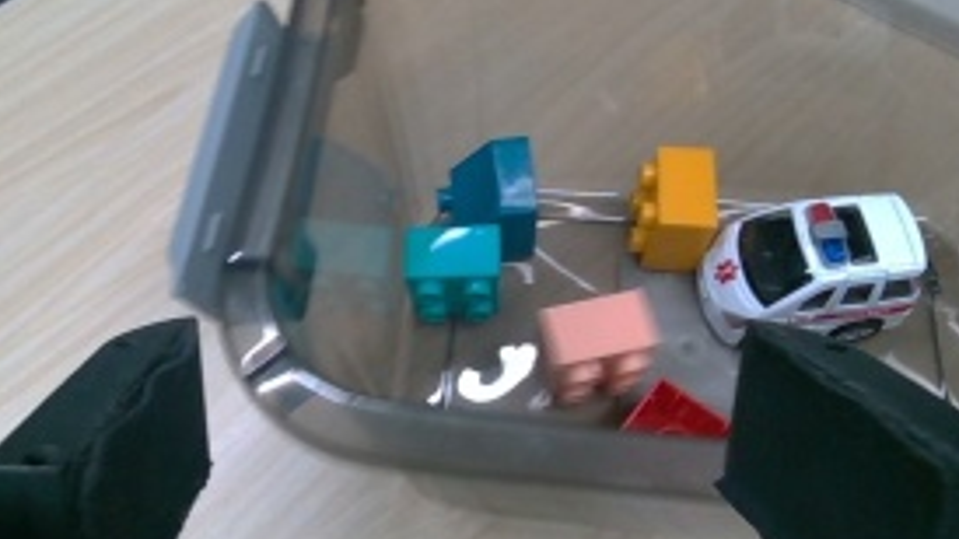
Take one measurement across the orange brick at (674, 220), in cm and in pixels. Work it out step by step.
Actual span: about 4.3 cm
Edges: (670, 271), (680, 149)
Span in the image = sqrt((680 - 670)^2 + (271 - 149)^2) = 122 px
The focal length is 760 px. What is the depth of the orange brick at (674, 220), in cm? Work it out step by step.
Depth = focal length * actual span / span in the image = 760 * 4.3 / 122 = 26.8 cm
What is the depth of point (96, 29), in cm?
36.6
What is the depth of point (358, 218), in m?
0.212
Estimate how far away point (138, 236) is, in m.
0.311
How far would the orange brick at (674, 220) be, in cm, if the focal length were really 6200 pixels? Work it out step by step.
Depth = focal length * actual span / span in the image = 6200 * 4.3 / 122 = 218.5 cm
